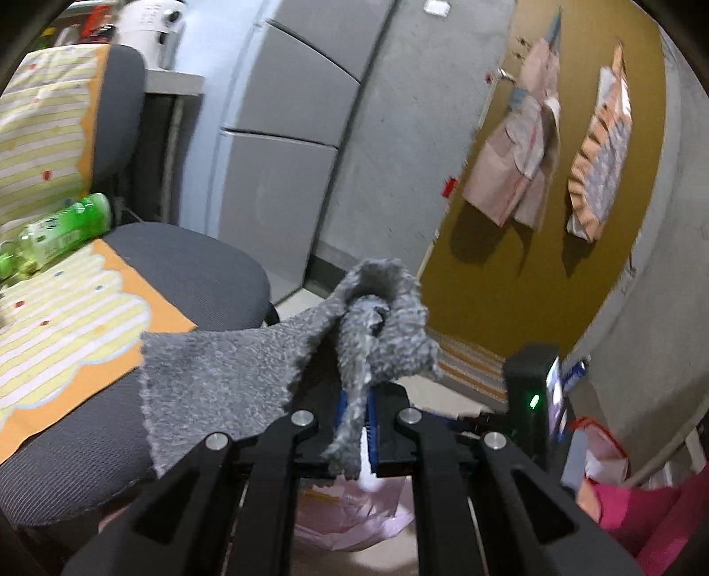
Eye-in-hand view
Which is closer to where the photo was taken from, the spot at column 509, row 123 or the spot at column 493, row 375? It's the spot at column 509, row 123.
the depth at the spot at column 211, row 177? Its depth is about 520 mm.
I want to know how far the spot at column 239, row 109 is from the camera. Roughly 424 mm.
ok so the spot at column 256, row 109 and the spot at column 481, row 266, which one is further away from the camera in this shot That would be the spot at column 481, row 266.
